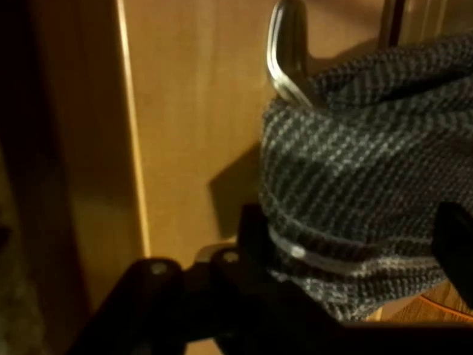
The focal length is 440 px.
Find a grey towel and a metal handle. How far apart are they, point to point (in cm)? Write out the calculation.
Grey towel: at (394, 154), depth ≈ 13.6 cm
Metal handle: at (287, 49), depth ≈ 14.4 cm
Difference in the image plane ≈ 4.8 cm
Depth difference = 14.4 − 13.6 = 0.8 cm
Straight-line distance = √(difference in the image plane² + depth difference²) = √(4.8² + 0.8²) = 4.9 cm
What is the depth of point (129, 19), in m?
0.109
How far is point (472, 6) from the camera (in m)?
0.229
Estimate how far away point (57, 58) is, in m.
0.105
